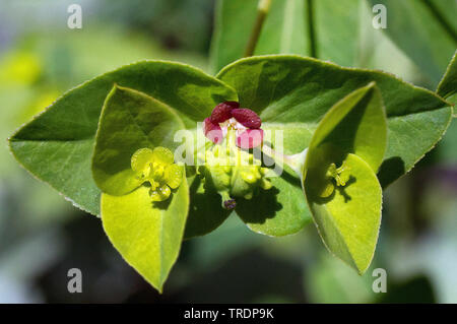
The distance from the camera to the green leaf at pixel column 321, row 89 is 5.1 cm.
The green leaf at pixel column 321, row 89 and the yellow-green flower at pixel column 157, row 171 are 1.2 cm apart.
